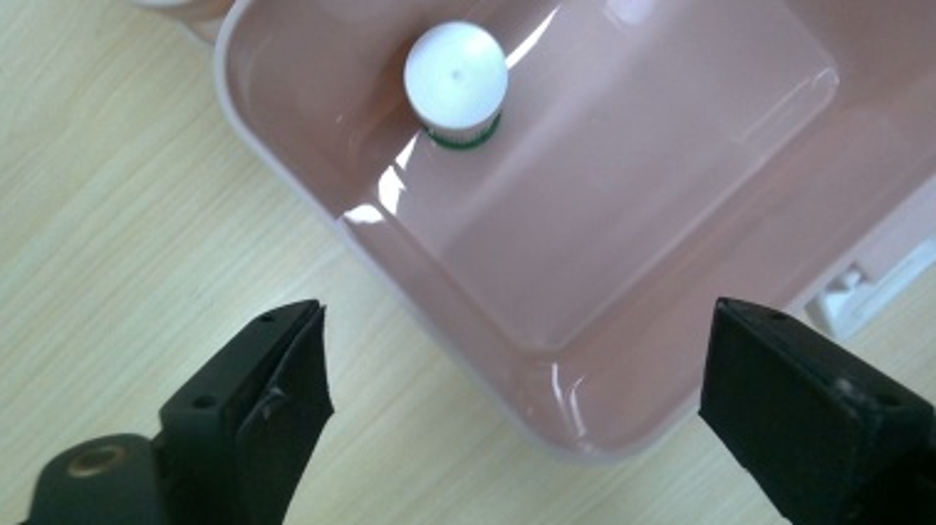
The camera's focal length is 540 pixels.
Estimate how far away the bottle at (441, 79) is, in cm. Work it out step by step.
True size ≈ 4.0 cm
Endpoints: (403, 68), (503, 97)
Size in the image = √((503 - 403)² + (97 - 68)²) = 104 px
Distance from the camera = focal length · true size / size in the image = 540 · 4.0 / 104 = 20.8 cm
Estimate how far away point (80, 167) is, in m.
0.266
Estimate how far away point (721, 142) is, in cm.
25.8
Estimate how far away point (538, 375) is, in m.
0.268
